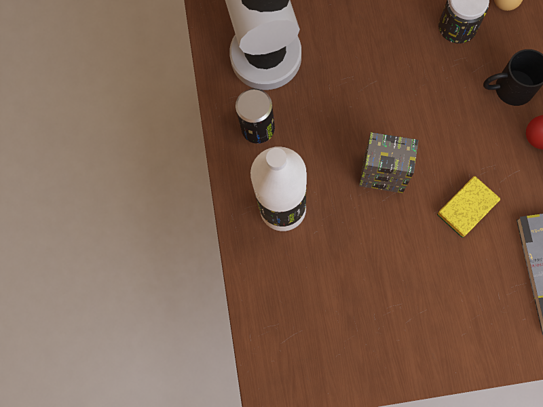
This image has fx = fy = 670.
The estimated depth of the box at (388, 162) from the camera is 115 centimetres.
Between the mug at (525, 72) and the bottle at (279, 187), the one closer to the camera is the bottle.
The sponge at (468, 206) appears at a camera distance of 124 centimetres.
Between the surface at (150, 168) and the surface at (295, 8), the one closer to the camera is the surface at (295, 8).
